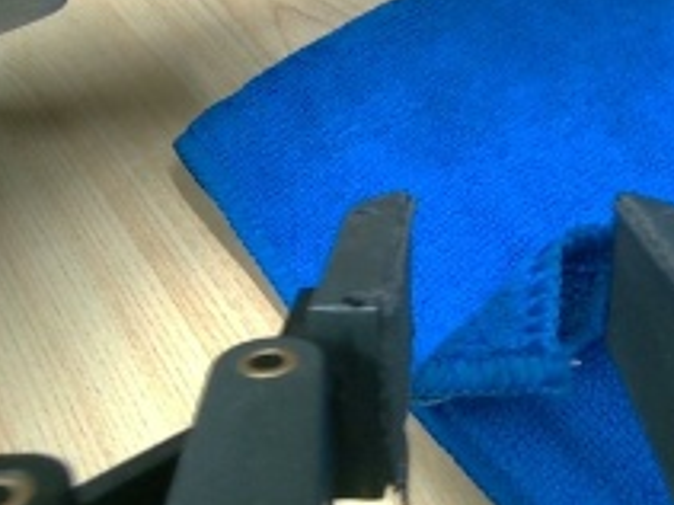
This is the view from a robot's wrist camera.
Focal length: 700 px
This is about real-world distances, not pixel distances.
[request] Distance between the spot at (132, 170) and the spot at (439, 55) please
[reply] 9.1 centimeters.
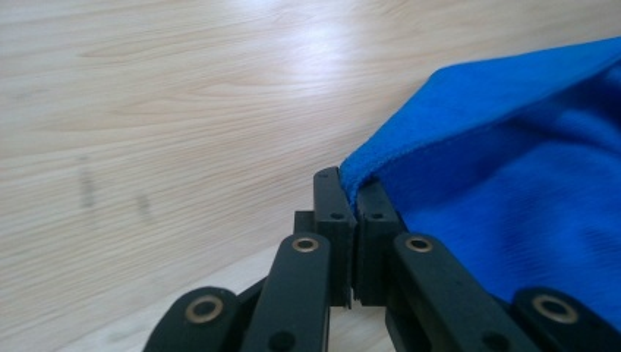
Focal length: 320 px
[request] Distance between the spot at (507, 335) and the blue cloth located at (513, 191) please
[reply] 11.6 centimeters.
